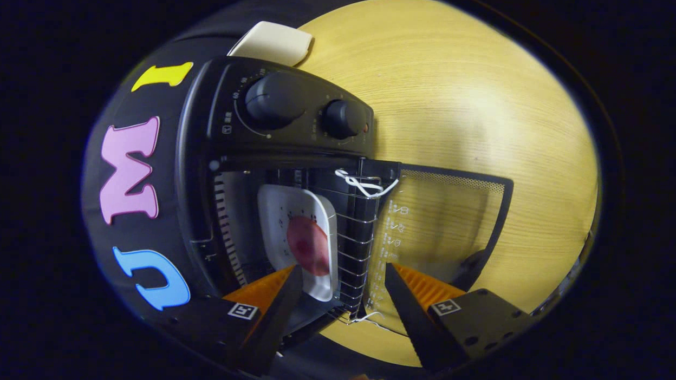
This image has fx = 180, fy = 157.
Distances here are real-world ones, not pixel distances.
pixel [249, 112] distance from pixel [342, 143]	85 mm.
distance camera to pixel [342, 143]	148 mm.
pixel [270, 167] depth (from camera)	108 mm.
pixel [207, 190] depth (from camera)	77 mm.
pixel [307, 118] range from camera	114 mm.
depth reading for pixel [249, 112]	81 mm.
